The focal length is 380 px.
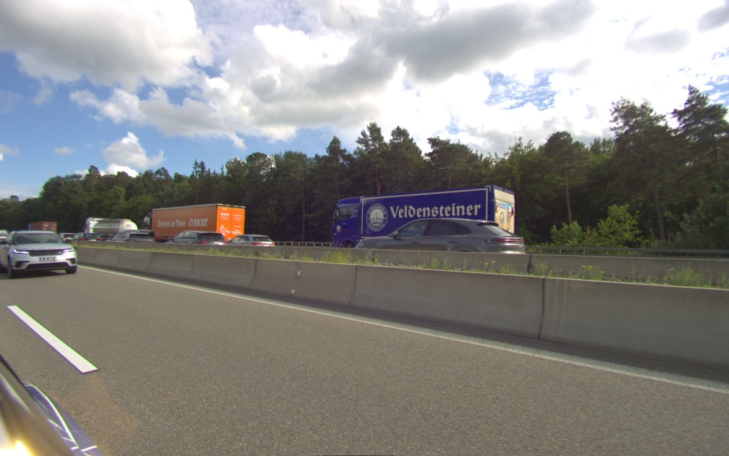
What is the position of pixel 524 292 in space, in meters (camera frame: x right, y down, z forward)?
(2.34, 0.90, 5.35)

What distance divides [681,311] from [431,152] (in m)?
51.6

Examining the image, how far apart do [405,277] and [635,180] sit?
4896cm

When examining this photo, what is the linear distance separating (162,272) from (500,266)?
11497mm

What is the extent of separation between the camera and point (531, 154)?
49.9 meters

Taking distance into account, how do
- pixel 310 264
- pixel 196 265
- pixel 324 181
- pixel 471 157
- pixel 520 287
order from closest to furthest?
pixel 520 287, pixel 310 264, pixel 196 265, pixel 471 157, pixel 324 181

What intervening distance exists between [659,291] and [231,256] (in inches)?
392

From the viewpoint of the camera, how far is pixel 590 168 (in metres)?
45.0

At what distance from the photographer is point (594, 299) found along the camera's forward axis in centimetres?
484

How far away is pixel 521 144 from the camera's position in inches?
1888

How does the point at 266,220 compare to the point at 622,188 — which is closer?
the point at 622,188

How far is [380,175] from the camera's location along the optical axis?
201 feet

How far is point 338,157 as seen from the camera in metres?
64.9

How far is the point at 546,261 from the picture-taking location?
20.8 ft

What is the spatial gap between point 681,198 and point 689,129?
7082mm

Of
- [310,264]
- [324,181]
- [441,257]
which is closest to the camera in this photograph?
[441,257]

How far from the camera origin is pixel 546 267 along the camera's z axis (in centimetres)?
602

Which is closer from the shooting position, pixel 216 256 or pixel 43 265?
pixel 216 256

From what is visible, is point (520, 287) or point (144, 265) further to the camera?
point (144, 265)

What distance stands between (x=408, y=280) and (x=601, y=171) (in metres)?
56.9

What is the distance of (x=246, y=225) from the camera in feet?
107

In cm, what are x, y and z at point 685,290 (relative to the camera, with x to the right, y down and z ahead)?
(370, 71, 430)

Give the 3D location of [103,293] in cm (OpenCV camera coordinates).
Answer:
(-661, 166, 979)
